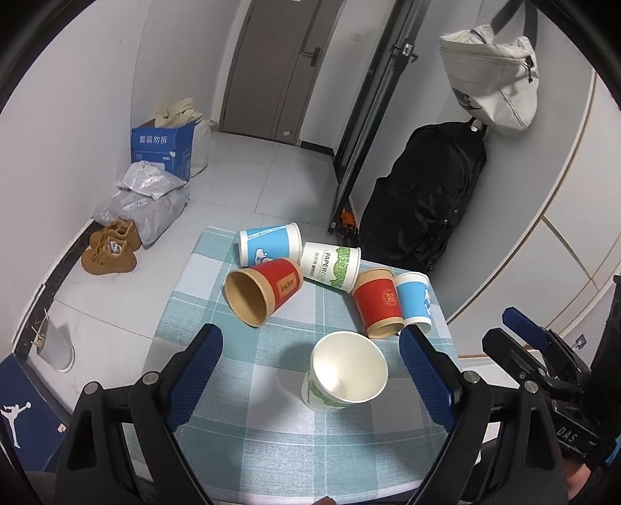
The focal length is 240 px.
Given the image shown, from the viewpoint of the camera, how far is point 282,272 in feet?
0.931

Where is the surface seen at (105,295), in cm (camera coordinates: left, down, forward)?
(72.3, 10.8, 61.1)

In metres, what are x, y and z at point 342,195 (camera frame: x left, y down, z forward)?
(-0.154, -0.325, 1.084)

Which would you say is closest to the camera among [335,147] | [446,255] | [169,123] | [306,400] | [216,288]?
[306,400]

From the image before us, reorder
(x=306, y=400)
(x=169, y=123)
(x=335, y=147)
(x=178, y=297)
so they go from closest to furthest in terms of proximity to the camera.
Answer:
(x=306, y=400) < (x=178, y=297) < (x=169, y=123) < (x=335, y=147)

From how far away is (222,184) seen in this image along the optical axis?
4.342 ft

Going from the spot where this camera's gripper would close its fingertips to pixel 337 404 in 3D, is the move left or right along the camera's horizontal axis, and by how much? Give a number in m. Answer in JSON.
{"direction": "right", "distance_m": 0.024}

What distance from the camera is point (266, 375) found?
0.788 feet

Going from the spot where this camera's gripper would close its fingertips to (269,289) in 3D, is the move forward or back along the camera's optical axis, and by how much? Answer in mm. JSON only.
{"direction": "forward", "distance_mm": 123}

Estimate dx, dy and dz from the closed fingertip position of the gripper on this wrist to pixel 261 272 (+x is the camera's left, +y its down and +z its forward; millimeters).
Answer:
(54, -26, 131)

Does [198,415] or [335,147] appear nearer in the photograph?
[198,415]

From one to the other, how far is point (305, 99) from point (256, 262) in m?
2.248

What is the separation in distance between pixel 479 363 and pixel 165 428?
1.184 m

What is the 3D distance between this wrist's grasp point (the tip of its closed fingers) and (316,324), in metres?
0.187

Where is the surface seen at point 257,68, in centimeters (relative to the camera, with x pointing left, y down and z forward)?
(49.2, -186.5, 166.0)

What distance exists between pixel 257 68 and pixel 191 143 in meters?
1.335

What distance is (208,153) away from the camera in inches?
52.32

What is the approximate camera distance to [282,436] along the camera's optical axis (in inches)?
7.60

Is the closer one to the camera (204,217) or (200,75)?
(204,217)

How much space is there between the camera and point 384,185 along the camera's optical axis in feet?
2.143

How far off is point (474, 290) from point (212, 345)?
537mm

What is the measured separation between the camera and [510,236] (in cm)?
35.4

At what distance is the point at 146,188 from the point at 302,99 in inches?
69.82

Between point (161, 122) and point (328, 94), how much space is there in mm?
1575

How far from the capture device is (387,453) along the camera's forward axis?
0.196m

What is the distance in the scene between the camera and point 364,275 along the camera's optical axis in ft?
1.066

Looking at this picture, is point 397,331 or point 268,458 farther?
point 397,331
